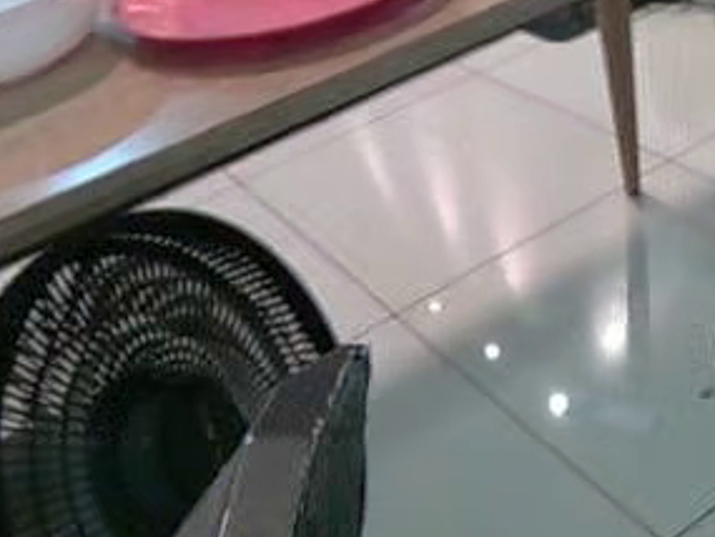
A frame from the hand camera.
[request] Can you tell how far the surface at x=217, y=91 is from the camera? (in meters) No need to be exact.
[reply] 0.49 meters.
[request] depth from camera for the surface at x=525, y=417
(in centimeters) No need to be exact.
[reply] 119 centimeters.
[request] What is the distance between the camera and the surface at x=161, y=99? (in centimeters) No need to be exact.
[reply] 50 centimeters.
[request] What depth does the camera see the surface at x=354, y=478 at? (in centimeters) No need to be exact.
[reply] 10 centimeters.
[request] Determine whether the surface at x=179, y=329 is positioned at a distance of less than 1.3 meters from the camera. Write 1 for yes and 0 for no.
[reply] 1
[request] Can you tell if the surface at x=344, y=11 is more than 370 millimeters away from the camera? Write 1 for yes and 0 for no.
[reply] 1
